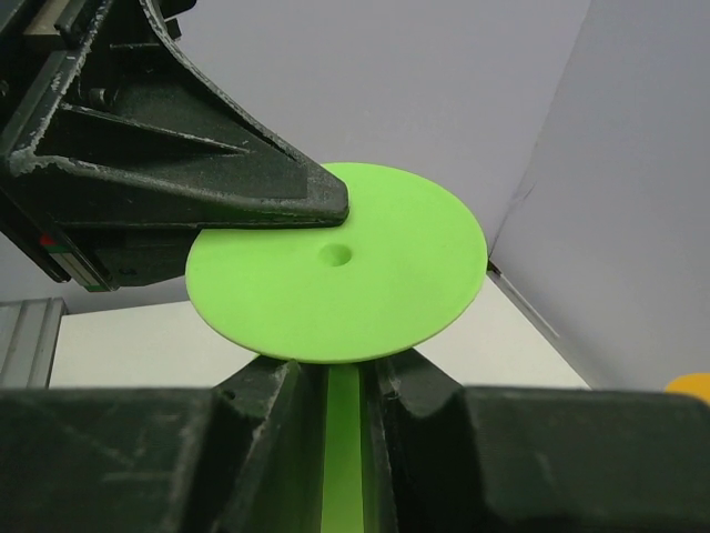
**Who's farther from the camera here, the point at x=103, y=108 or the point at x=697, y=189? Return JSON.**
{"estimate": "point at x=697, y=189"}

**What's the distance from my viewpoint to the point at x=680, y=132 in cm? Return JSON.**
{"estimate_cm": 52.1}

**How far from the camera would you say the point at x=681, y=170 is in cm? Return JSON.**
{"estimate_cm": 52.6}

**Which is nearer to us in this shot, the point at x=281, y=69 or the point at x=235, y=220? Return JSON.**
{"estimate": "point at x=235, y=220"}

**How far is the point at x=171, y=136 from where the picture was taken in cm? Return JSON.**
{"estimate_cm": 12.3}

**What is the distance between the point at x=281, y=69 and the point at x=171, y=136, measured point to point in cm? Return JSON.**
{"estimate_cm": 44.7}

